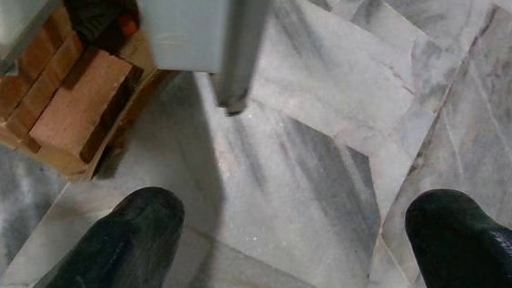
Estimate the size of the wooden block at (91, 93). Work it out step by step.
Physical size ≈ 20.3 cm
Opposite edges: (57, 150), (113, 57)
Apparent size = √((113 − 57)² + (150 − 57)²) = 109 px
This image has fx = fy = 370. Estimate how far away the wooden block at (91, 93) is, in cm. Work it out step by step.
Depth = focal length × physical size / apparent size = 370 × 20.3 / 109 = 68.9 cm
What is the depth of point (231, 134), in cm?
79.0
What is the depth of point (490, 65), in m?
0.990
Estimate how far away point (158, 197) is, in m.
0.095
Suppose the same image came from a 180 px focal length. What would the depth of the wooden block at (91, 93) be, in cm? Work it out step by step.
Depth = focal length × physical size / apparent size = 180 × 20.3 / 109 = 33.5 cm
